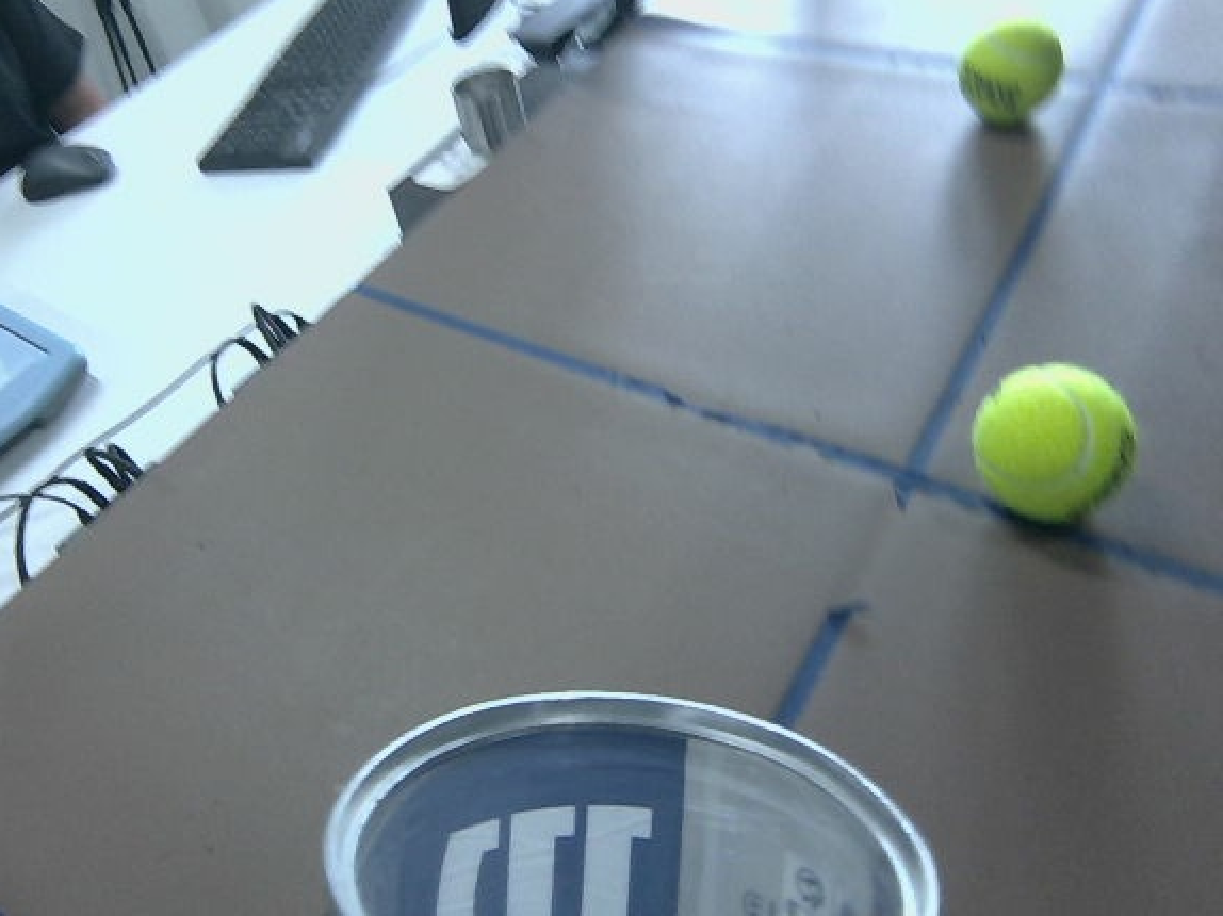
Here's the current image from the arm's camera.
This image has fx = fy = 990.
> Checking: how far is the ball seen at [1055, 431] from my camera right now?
0.437 m
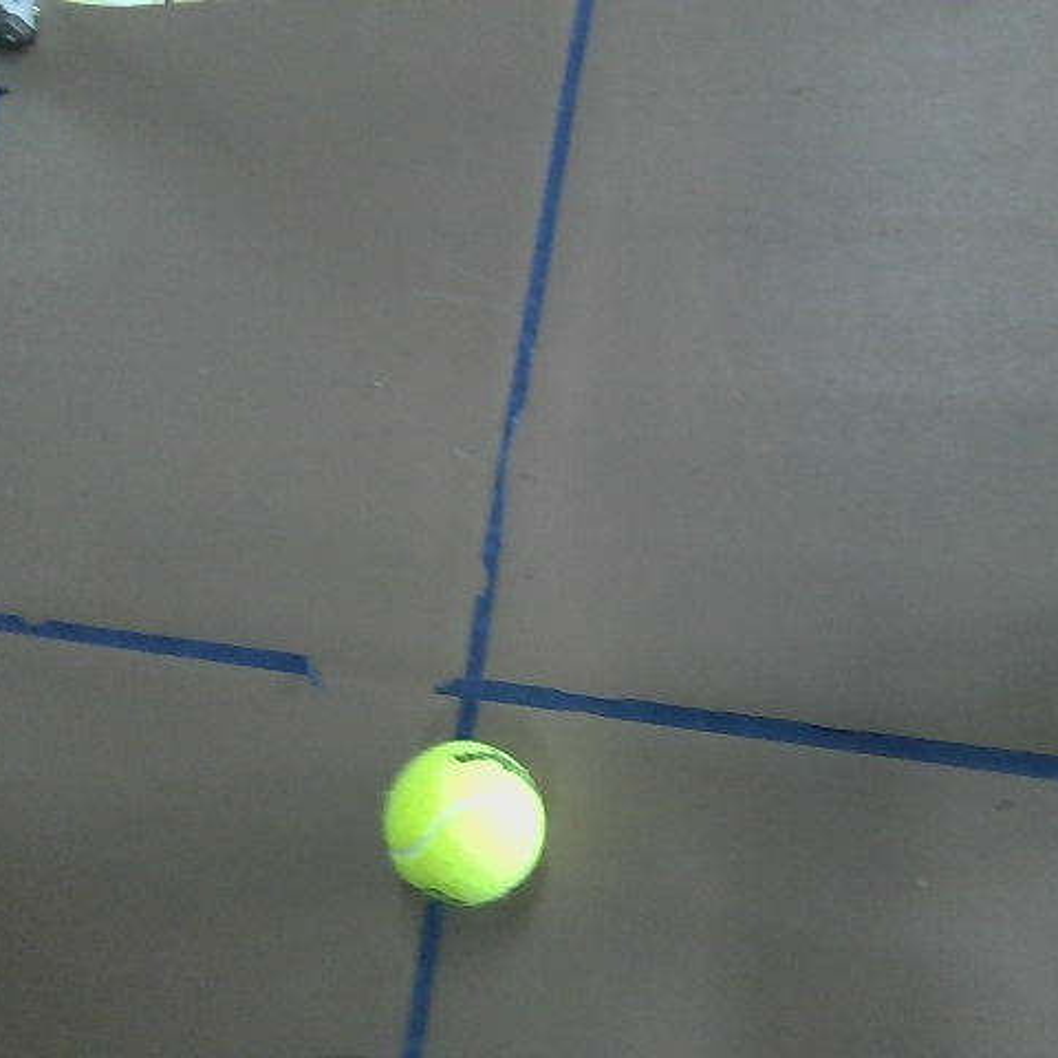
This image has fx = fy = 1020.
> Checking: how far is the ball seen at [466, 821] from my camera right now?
0.416 m
